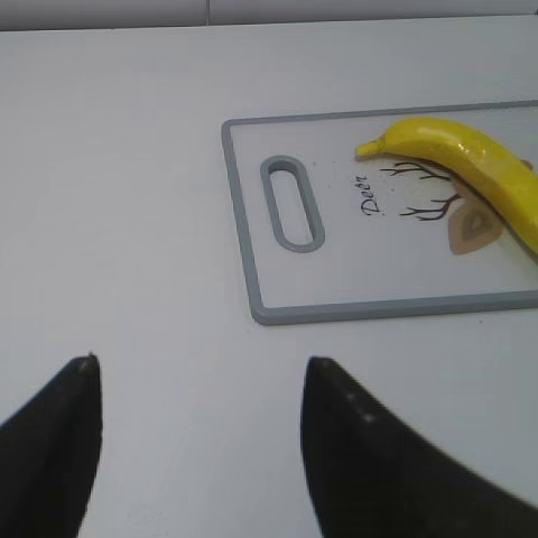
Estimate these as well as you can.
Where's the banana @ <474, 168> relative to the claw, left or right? right
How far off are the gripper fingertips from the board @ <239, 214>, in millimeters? 346
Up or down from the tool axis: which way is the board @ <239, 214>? down
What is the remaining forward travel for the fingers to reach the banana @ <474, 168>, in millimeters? 344
